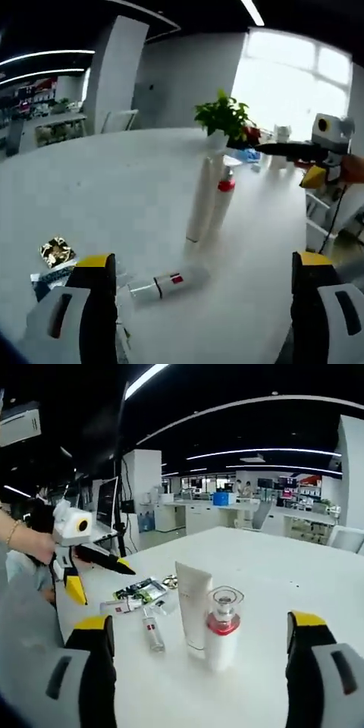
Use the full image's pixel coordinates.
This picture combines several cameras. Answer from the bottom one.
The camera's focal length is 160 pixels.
Q1. How far away does the small bottle at (152, 634) sit from the point where this was shot (millimeters)? Answer in a sentence.
A1. It's about 280 mm away.

Q2. How far away does the tube at (192, 605) sit from the point where this was shot (millimeters)? Answer in a sentence.
A2. It's about 212 mm away.

Q3. How far away does the spot at (173, 547) sit from the point where this was shot (millimeters)? Answer in a sentence.
A3. It's about 841 mm away.

Q4. How far away does the spot at (143, 598) sit from the point where this was shot (millimeters)? Answer in a sentence.
A4. It's about 435 mm away.

Q5. How far away does the spot at (261, 576) sit from the point where this was shot (millimeters)? Answer in a sentence.
A5. It's about 499 mm away.

Q6. How far away does the spot at (211, 478) sit from the point where this was shot (millimeters)? Answer in a sentence.
A6. It's about 5265 mm away.

Q7. Along the viewing direction, how far away is the spot at (141, 525) (millimeters)? Tell me briefly.
A7. 4105 mm or so.

Q8. Between the spot at (205, 599) and the spot at (293, 635), which is nearer the lens? Tell me briefly.
A8. Looks like the spot at (293, 635).

